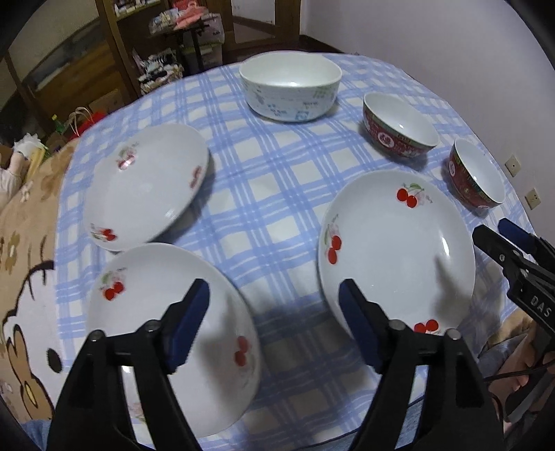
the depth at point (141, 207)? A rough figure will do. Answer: 22cm
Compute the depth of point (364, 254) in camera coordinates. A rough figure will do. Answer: 19cm
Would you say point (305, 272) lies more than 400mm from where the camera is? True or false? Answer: false
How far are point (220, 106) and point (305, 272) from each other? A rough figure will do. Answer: 27cm
